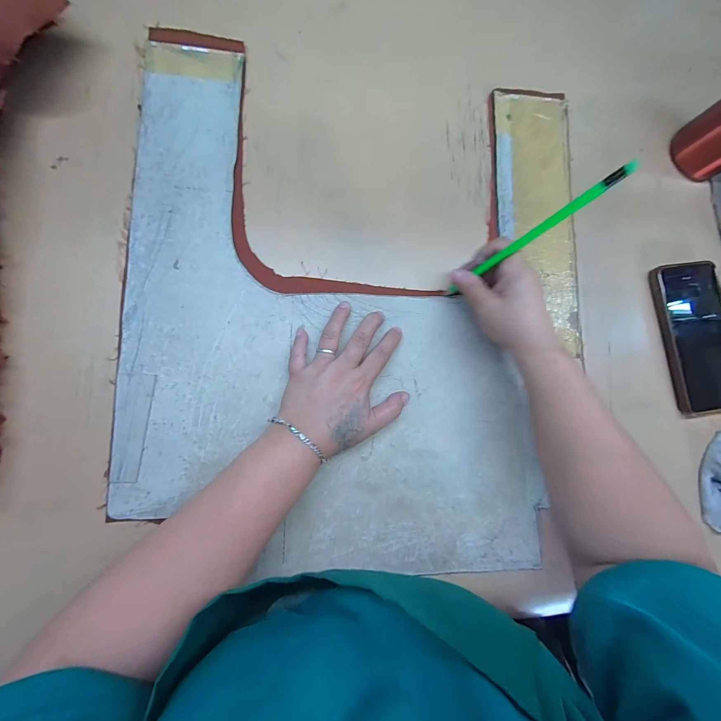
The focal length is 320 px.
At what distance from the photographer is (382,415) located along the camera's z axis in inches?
11.89

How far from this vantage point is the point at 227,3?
1.145 ft

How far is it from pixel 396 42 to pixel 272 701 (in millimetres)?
577

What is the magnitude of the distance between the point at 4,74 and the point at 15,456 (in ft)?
1.04

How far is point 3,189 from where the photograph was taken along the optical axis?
0.971 feet

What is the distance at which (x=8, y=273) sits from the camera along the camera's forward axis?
0.29 m

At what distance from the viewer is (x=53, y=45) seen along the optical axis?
0.32 metres

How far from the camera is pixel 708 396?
36.7 centimetres

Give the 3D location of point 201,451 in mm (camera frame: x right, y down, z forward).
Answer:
(-147, 83, 298)

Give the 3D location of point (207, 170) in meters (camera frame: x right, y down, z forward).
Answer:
(-0.153, -0.190, 0.325)

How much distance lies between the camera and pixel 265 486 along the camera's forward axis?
0.24 m

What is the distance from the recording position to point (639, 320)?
1.206ft

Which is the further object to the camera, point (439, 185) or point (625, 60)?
point (625, 60)

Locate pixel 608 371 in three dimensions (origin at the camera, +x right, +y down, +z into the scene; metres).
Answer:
(0.277, 0.013, 0.361)

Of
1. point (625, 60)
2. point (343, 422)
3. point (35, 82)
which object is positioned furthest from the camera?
point (625, 60)

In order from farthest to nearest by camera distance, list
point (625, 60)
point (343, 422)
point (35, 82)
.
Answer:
point (625, 60)
point (35, 82)
point (343, 422)

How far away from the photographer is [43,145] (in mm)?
306

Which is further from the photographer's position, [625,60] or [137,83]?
[625,60]

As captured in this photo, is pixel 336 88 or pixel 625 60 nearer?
pixel 336 88

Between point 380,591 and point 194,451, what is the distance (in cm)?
20.6

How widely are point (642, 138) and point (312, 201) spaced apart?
40.8 centimetres

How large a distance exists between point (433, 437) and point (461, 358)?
86 millimetres

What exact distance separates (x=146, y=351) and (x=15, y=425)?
124 millimetres
